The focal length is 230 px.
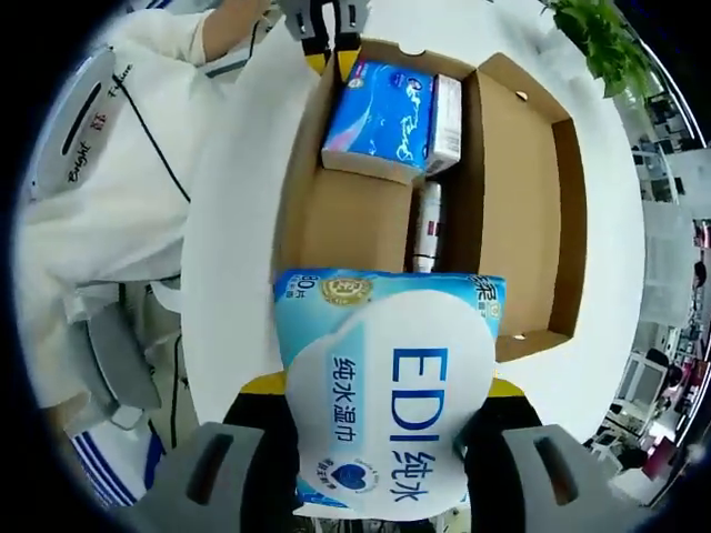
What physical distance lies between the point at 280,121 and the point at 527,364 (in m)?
0.51

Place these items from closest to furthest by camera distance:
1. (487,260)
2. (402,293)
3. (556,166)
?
(402,293), (487,260), (556,166)

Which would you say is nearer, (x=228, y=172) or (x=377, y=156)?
(x=377, y=156)

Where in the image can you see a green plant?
(600, 39)

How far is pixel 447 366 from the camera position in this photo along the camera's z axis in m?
0.07

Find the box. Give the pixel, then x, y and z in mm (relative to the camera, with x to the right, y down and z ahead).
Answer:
(356,228), at (-18, -47, 249)

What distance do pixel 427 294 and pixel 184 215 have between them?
1.035ft

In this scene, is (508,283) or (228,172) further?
(228,172)

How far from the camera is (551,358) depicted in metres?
0.31

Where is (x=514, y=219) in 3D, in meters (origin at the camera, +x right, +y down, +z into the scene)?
(0.133, -0.049, 0.185)

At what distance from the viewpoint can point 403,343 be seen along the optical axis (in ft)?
0.22

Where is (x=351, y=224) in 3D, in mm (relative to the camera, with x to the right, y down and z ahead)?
(-22, -50, 248)

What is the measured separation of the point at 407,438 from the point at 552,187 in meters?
0.30

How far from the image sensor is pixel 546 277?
0.692 feet

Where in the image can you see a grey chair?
(111, 366)

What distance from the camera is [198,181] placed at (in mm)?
222

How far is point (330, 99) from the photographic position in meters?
0.20

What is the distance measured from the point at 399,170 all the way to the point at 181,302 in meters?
0.31

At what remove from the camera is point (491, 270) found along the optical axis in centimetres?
17.8

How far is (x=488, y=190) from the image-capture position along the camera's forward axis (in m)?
0.17
